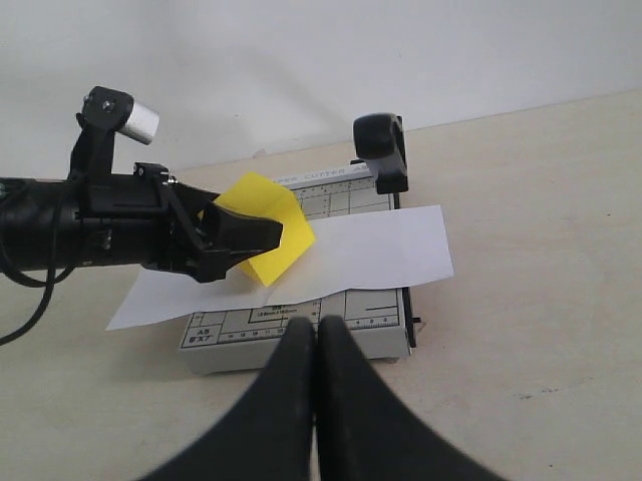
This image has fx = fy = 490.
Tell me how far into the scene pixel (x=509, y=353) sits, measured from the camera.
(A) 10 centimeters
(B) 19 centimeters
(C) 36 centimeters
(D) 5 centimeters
(C)
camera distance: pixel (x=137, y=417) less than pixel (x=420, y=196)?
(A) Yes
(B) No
(A)
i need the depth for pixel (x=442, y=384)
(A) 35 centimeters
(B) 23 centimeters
(A)
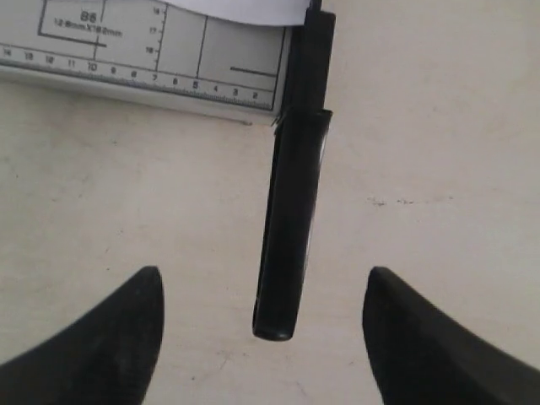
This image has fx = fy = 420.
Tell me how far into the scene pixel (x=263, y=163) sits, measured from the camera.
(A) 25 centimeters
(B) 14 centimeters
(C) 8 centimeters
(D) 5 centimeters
(A)
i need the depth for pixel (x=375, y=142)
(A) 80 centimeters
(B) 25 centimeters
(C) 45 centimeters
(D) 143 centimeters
(B)
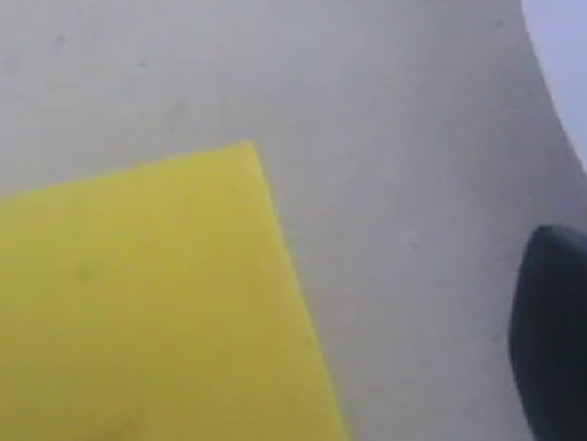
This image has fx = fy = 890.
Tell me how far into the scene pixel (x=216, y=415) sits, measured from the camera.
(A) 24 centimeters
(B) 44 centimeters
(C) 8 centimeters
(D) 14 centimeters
(D)
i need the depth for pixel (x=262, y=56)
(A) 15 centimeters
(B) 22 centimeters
(B)
